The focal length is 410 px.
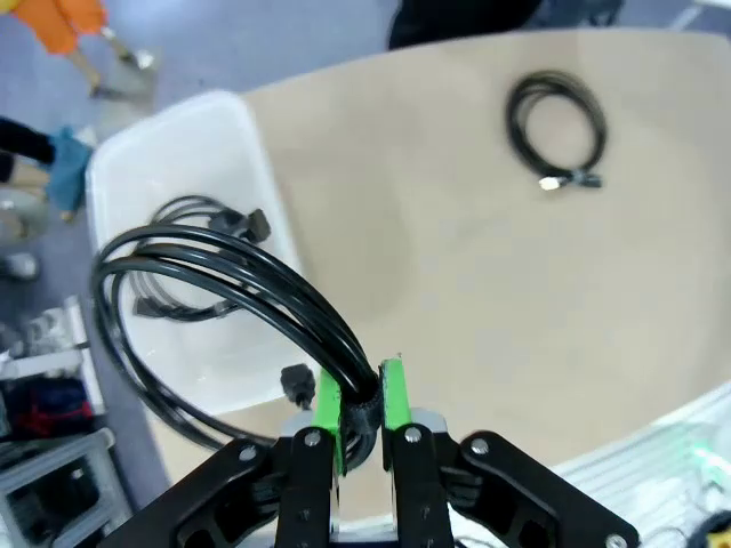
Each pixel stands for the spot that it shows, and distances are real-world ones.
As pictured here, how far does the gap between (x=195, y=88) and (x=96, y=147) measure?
1.718ft

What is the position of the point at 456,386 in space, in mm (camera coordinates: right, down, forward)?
(115, 129, 494)

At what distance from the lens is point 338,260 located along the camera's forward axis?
0.504m

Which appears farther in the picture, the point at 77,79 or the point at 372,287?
the point at 77,79

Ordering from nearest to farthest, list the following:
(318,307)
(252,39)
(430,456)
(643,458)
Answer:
(430,456) < (318,307) < (643,458) < (252,39)

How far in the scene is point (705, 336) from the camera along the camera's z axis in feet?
1.560

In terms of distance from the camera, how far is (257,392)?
40.3 centimetres

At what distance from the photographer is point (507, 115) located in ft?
1.588

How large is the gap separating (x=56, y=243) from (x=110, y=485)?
3.465ft

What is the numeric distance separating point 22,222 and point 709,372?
2.397 meters

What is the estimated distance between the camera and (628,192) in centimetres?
48.7

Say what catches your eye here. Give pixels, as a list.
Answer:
- bin (246, 150)

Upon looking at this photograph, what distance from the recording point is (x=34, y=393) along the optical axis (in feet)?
4.154

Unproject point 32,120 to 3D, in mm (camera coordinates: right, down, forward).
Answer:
(-1685, -825, 1503)

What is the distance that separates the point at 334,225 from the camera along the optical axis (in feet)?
1.656

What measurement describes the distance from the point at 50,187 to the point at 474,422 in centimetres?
169.6

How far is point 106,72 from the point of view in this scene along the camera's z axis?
1.483 metres

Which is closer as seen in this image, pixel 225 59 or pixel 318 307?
pixel 318 307
